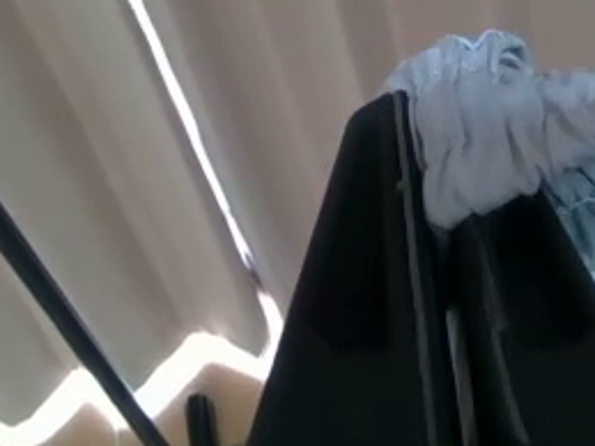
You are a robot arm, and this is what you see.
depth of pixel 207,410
1149mm

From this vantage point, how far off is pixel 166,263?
1069mm

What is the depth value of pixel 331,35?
841mm

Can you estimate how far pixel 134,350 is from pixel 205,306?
120mm

